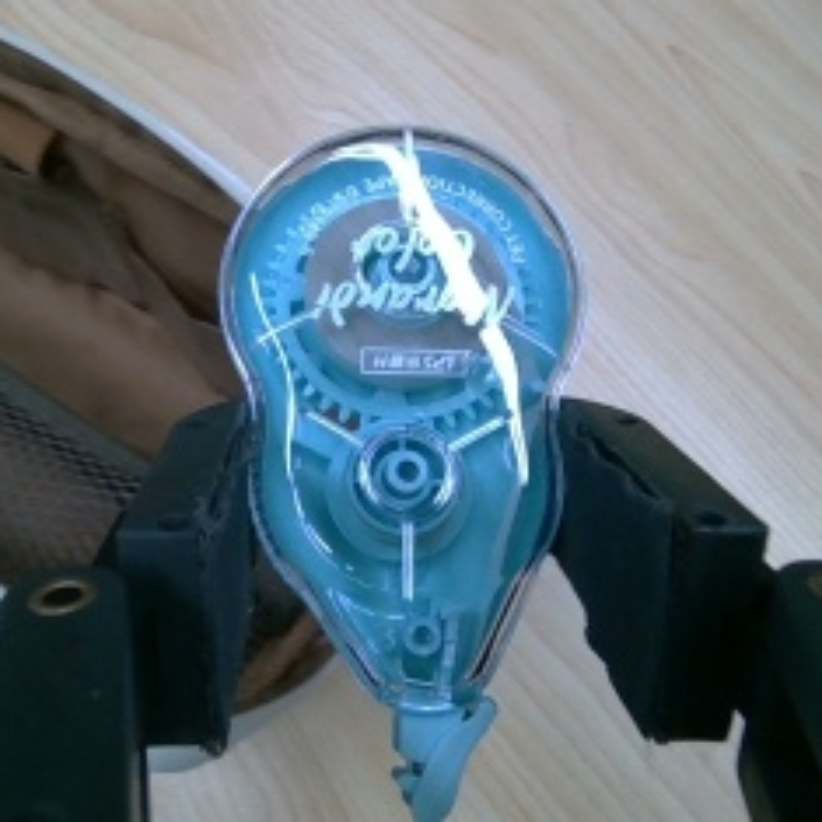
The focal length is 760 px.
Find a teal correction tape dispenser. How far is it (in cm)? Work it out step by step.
Position in the image: (397, 271)
Edges: (365, 682), (414, 131)
Size in the image = √((414 - 365)² + (682 - 131)²) = 553 px
True size ≈ 6.4 cm
Depth = focal length × true size / size in the image = 760 × 6.4 / 553 = 8.8 cm
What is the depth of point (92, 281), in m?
0.26
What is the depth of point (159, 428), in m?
0.25
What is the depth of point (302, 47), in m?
0.32
